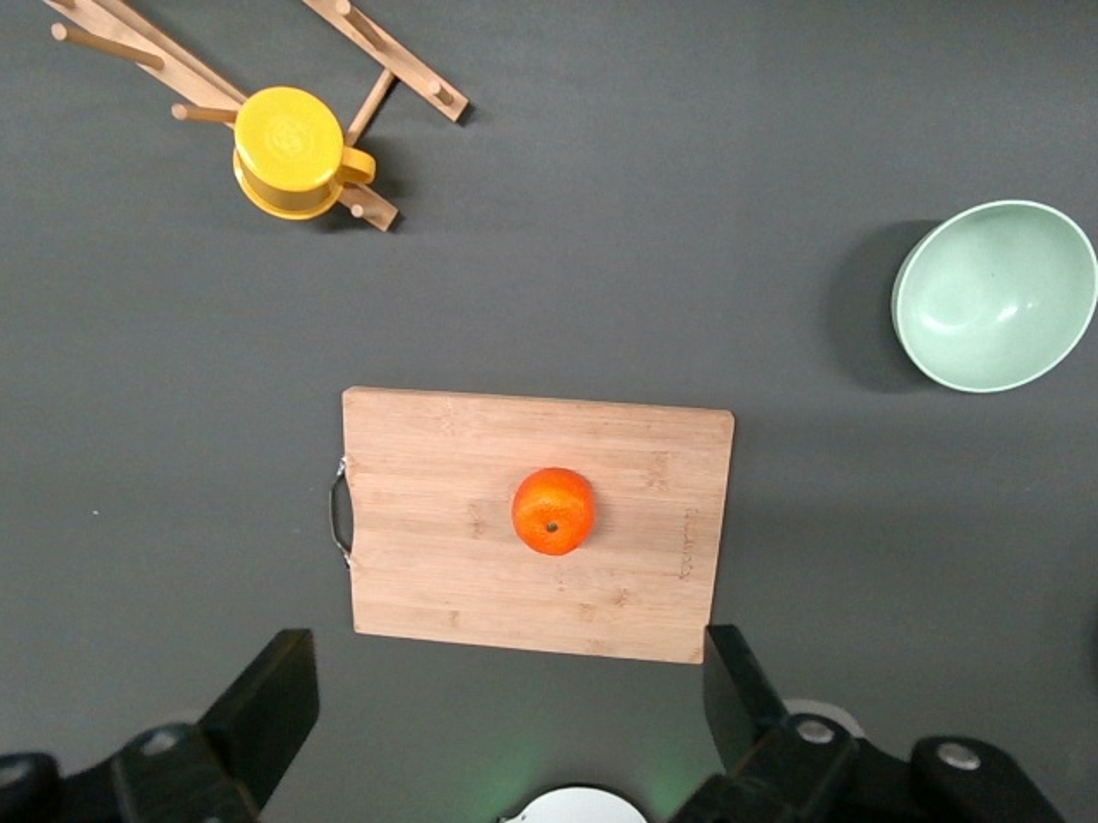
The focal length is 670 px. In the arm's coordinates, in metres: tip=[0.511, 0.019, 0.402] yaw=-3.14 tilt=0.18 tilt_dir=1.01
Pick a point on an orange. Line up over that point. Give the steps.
Orange: pixel (555, 498)
Spot straight below the gripper: (588, 376)
Gap right in the picture ≈ -0.024 m
Gap up in the picture ≈ -0.085 m
Picture right, in the arm's axes = (cos(yaw), sin(yaw)) = (cos(-3.14), sin(-3.14)) = (-1.000, -0.002)
Picture up, in the arm's axes = (-sin(yaw), cos(yaw)) = (0.002, -1.000)
Move = gap right · picture right + gap up · picture up = -0.024 · (-1.000, -0.002) + (-0.085) · (0.002, -1.000) = (0.024, 0.085) m
Goal = tip + move = (0.511, 0.019) + (0.024, 0.085) = (0.535, 0.104) m
Length of the move = √(0.024² + 0.085²) = 0.088 m
Lined up before the move (within 0.02 m)? 0.088 ≥ 0.02, so no
